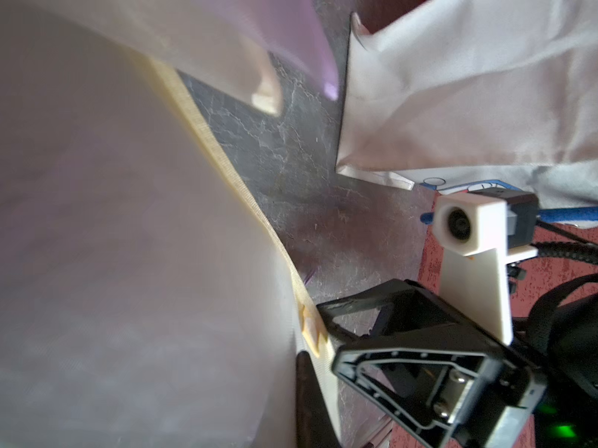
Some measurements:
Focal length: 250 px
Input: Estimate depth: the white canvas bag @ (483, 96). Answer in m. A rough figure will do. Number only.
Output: 0.21
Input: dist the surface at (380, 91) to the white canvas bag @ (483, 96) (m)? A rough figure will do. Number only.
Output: 0.09
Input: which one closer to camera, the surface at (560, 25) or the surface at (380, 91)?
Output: surface at (560, 25)
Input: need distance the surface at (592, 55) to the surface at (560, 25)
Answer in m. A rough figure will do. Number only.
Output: 0.03
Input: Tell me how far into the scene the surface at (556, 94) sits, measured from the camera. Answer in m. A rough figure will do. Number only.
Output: 0.19
